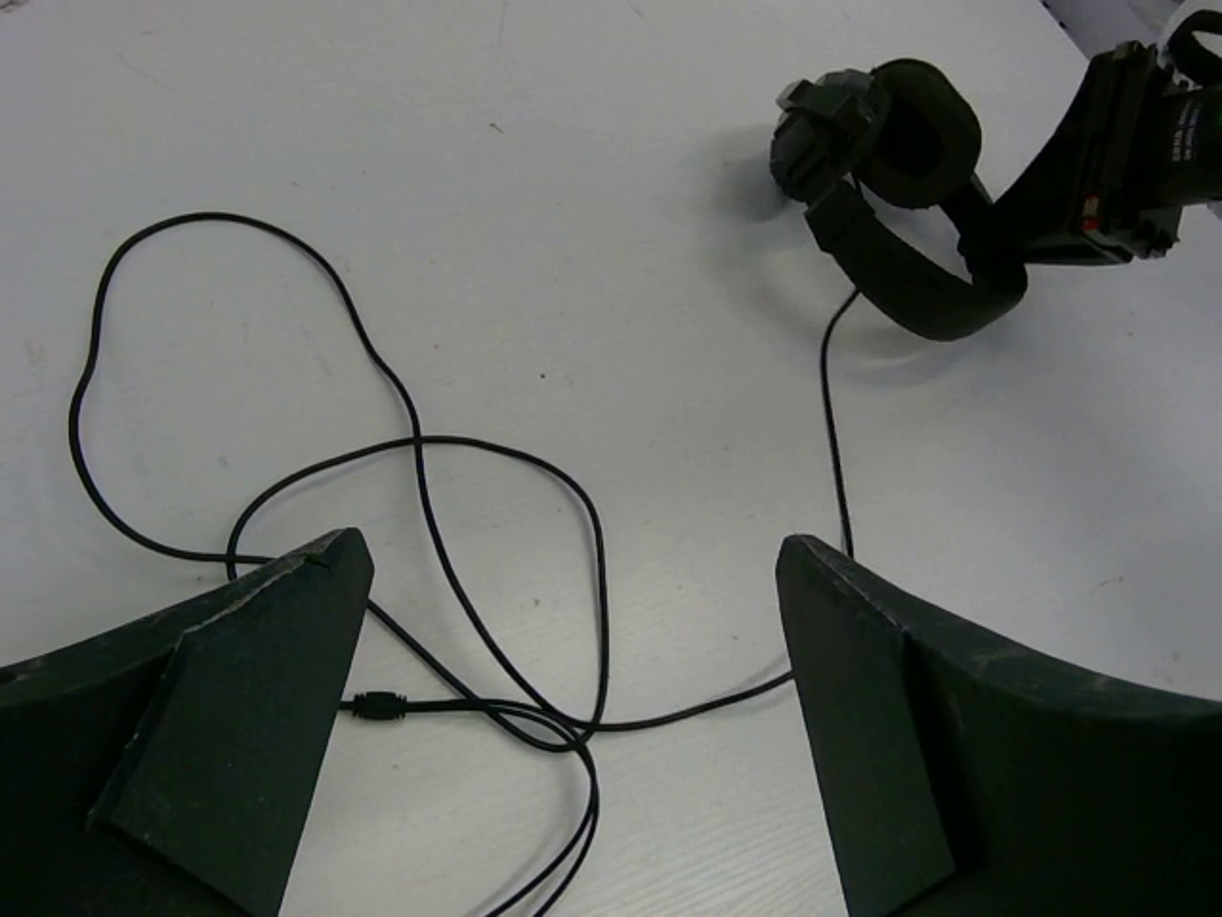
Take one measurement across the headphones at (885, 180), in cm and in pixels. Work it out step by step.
Actual size ≈ 16.1 cm
Endpoints: (851, 71), (936, 338)
Apparent size = sqrt((936 - 851)^2 + (338 - 71)^2) = 280 px
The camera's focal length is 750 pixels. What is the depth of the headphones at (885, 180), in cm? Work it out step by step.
Depth = focal length * actual size / apparent size = 750 * 16.1 / 280 = 43.1 cm
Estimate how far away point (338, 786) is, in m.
0.28
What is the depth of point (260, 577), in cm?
11.6
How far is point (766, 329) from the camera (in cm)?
44.1
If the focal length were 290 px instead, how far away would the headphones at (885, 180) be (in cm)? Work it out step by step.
Depth = focal length * actual size / apparent size = 290 * 16.1 / 280 = 16.7 cm
